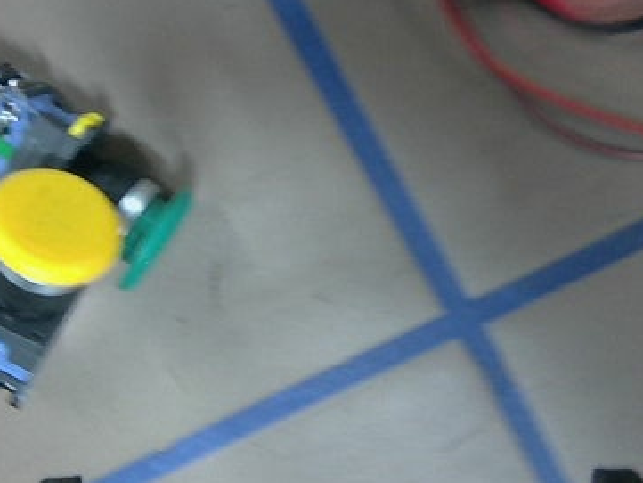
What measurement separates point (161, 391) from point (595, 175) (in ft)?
0.53

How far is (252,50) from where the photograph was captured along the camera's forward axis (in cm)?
25.4

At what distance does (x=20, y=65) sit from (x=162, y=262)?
78mm

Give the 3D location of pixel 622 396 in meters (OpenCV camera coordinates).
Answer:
(0.101, 0.052, 0.289)

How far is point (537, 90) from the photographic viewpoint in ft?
0.85

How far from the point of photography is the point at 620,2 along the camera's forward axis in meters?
0.25

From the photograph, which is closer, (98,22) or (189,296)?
(98,22)

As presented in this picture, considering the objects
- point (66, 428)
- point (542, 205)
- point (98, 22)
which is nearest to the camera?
point (98, 22)

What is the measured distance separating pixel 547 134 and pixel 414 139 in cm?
4.2

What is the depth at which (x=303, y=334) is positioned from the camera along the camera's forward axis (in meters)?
0.28

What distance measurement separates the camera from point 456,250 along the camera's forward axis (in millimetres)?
275

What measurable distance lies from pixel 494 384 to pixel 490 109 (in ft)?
0.31

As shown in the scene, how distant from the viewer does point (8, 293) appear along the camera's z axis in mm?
263

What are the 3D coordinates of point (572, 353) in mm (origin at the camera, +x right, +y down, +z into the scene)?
(83, 37, 283)

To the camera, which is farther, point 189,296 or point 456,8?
point 189,296

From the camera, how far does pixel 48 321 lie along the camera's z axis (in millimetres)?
270

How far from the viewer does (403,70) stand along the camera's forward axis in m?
0.26

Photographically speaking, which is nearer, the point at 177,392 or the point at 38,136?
the point at 38,136

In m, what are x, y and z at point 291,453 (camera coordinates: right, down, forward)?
(-0.011, 0.074, 0.293)

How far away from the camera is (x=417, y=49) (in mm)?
255

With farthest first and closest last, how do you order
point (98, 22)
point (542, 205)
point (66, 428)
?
point (66, 428)
point (542, 205)
point (98, 22)

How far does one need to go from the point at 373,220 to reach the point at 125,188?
0.08 meters

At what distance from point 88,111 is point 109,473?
0.427ft
